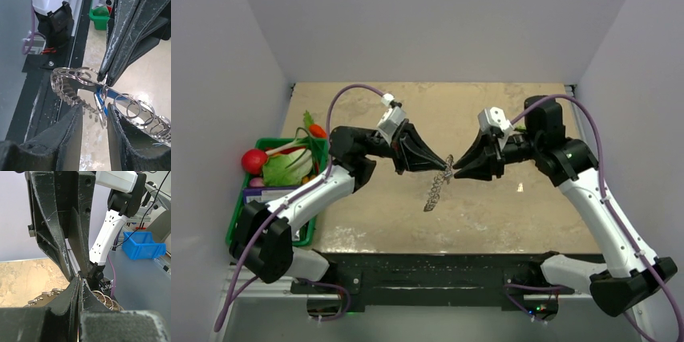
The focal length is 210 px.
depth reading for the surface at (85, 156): 470mm
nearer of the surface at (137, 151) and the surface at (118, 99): the surface at (137, 151)
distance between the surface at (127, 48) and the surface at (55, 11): 404mm
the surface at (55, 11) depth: 498mm
